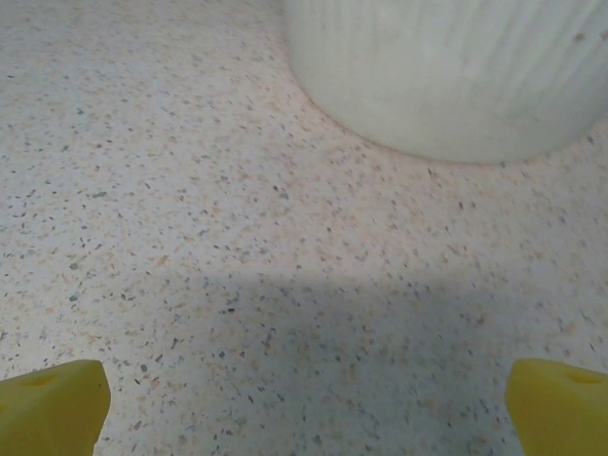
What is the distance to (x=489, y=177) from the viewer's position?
22.5 centimetres

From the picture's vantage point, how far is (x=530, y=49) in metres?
0.153

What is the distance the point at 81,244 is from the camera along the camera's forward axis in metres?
0.201

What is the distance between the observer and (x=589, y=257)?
0.197m

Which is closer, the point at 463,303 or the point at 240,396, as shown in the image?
the point at 240,396

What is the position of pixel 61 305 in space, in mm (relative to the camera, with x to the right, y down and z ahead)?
(-112, 36, 183)

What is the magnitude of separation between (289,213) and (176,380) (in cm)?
9.6

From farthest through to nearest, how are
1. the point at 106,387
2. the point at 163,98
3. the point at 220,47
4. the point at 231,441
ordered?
1. the point at 220,47
2. the point at 163,98
3. the point at 231,441
4. the point at 106,387

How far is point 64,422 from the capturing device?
77 millimetres

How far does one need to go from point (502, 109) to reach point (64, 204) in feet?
0.740

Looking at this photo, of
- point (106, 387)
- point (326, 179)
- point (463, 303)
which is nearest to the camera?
point (106, 387)

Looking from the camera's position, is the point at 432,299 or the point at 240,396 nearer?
the point at 240,396

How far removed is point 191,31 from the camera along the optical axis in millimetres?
305

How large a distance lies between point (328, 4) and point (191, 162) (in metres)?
0.111

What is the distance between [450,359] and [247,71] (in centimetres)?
22.1

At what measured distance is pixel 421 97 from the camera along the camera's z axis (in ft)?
0.607

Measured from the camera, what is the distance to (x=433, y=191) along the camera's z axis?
220 mm

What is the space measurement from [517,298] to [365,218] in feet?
0.264

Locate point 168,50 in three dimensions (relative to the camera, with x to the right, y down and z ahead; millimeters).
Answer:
(-99, -129, 291)

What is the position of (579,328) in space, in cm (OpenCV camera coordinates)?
(12.2, 4.4, 17.7)

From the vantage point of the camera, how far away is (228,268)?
0.194 metres

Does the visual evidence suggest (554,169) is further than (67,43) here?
No

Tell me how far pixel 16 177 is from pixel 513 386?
0.259 meters
